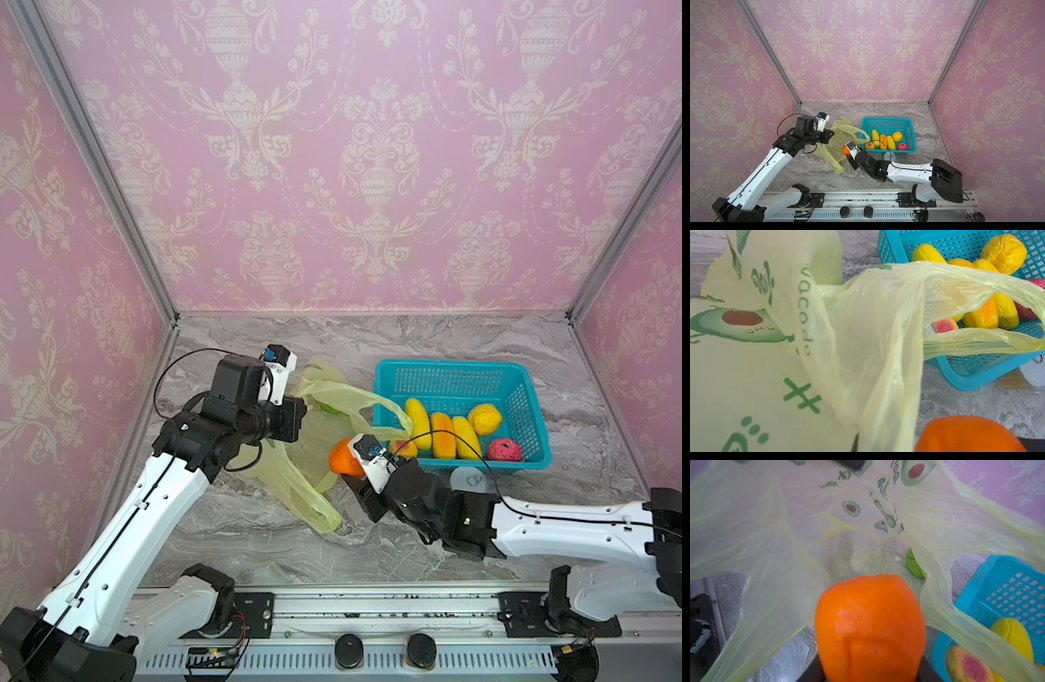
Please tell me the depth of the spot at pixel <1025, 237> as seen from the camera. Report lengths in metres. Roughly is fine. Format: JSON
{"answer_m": 0.45}
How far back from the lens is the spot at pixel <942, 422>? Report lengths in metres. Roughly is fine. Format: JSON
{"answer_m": 0.18}
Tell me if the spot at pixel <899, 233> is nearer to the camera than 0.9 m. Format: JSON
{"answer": true}
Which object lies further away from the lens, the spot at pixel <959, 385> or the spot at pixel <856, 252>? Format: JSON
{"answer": "spot at pixel <856, 252>"}
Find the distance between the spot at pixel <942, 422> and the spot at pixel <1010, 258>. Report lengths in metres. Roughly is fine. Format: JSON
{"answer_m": 0.34}
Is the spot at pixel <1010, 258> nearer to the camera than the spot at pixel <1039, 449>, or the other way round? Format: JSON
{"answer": "spot at pixel <1039, 449>"}
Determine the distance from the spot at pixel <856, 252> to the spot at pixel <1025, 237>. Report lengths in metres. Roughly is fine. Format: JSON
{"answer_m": 0.33}
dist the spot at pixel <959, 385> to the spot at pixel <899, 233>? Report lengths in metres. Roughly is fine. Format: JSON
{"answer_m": 0.25}
